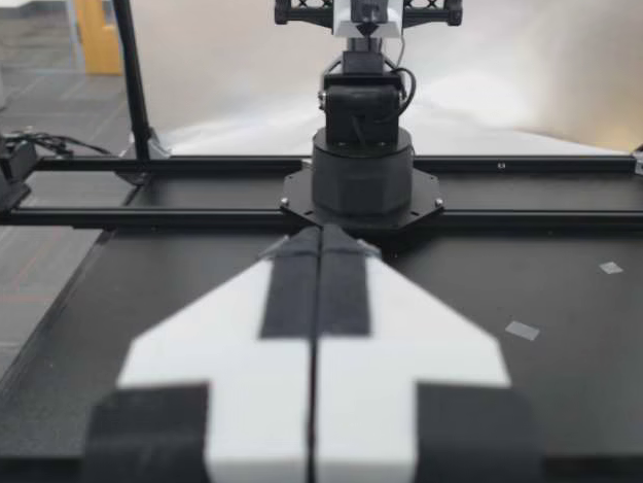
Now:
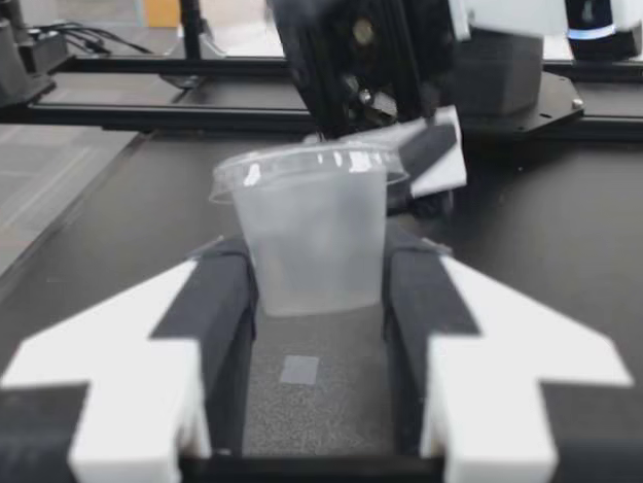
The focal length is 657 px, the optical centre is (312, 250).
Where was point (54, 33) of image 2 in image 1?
[24, 142]
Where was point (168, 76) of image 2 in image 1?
[122, 173]
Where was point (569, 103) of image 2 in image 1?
[433, 202]
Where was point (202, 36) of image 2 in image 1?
[150, 141]
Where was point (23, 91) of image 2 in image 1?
[5, 198]
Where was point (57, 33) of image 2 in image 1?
[27, 142]
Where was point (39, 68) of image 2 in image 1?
[15, 174]
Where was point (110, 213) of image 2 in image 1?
[90, 307]
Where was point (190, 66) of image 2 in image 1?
[141, 164]
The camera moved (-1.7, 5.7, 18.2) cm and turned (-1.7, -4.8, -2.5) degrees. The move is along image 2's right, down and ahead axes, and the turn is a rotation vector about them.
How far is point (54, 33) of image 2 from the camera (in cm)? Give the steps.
Match in image 1: (24, 142)
Lens distortion: small
Corrected for the turn = (24, 142) rotated by (1.7, 4.8, 2.5) degrees = (91, 115)
Disparity in y = 115 - 33 = 82 px
Pixels from centre = 115 - 250 = -135 px
Depth = (focal length × move down - pixels from centre × move ahead) / disparity = (657 × 5.7 - (-135) × 18.2) / 82 = (3744.9 - (-2457)) / 82 = 6201.9 / 82 = 75.6 cm
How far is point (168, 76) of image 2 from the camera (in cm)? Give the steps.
Match in image 1: (122, 173)
Lens distortion: small
Corrected for the turn = (122, 173) rotated by (1.7, 4.8, 2.5) degrees = (184, 148)
Disparity in y = 148 - 76 = 72 px
Pixels from centre = 148 - 250 = -102 px
Depth = (focal length × move down - pixels from centre × move ahead) / disparity = (657 × 5.7 - (-102) × 18.2) / 72 = (3744.9 - (-1856.4)) / 72 = 5601.3 / 72 = 77.8 cm
